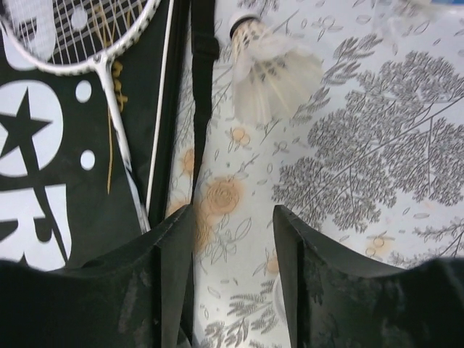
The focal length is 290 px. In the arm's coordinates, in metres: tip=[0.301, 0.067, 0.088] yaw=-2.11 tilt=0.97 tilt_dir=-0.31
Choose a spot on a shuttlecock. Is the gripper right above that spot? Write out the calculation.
Shuttlecock: at (278, 72)
Spot straight below the gripper: (263, 207)
Gap right in the image ≈ 0.016 m
Gap up in the image ≈ 0.100 m
Image right, in the arm's axes = (cos(yaw), sin(yaw)) = (cos(-2.11), sin(-2.11)) = (-0.513, -0.858)
Image up, in the arm's axes = (-sin(yaw), cos(yaw)) = (0.858, -0.513)
Move = gap right × image right + gap up × image up = 0.016 × (-0.513, -0.858) + 0.100 × (0.858, -0.513) = (0.078, -0.065) m
New position = tip + move = (0.301, 0.067) + (0.078, -0.065) = (0.379, 0.002) m
Distance to move = √(0.078² + (-0.065)²) = 0.102 m
Lined up (within 0.02 m)? 0.102 ≥ 0.02, so no
